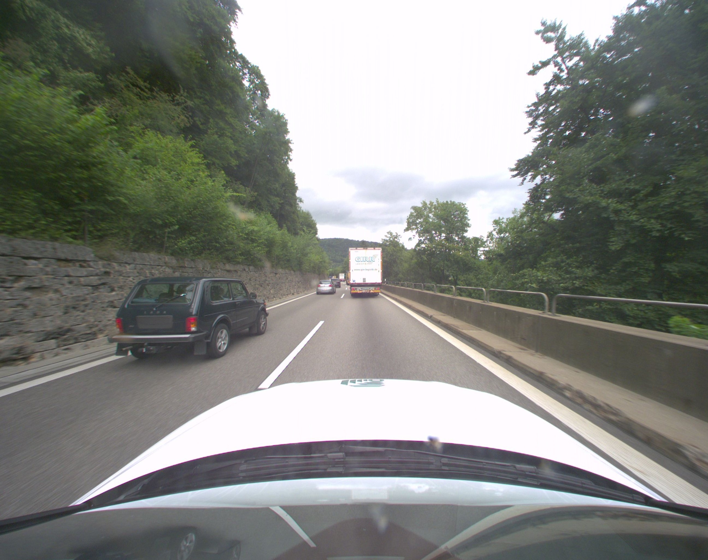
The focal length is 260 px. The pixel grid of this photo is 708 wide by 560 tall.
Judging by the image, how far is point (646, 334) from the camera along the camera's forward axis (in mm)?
3184

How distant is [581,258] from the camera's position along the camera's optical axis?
38.8 ft

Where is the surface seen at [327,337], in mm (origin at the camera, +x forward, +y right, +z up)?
(6897, -828, -1526)

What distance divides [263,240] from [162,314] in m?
13.1

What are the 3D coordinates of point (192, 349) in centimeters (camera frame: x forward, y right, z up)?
(435, -274, -116)

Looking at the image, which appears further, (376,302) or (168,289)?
(376,302)

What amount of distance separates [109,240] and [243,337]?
194 inches

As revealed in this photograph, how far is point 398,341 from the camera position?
640 centimetres

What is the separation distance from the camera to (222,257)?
12588 millimetres

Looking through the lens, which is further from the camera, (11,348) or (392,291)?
(392,291)

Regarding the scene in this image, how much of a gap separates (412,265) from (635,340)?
35.4 metres

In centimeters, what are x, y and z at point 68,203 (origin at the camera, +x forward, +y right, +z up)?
(672, -737, 189)

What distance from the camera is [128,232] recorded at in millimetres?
7910

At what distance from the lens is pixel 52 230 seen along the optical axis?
5945 millimetres

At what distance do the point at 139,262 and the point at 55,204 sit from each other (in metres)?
2.22

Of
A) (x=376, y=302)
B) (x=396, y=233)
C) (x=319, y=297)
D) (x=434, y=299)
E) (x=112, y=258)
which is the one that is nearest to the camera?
(x=112, y=258)

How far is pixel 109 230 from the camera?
285 inches

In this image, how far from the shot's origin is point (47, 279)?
17.5 feet

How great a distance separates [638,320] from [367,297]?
601 inches

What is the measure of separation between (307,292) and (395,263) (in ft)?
93.7

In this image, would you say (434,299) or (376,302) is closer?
(434,299)

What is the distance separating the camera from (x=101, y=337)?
11.9 ft

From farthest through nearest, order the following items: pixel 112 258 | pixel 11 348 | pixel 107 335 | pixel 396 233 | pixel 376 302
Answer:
pixel 396 233 > pixel 376 302 > pixel 112 258 > pixel 11 348 > pixel 107 335
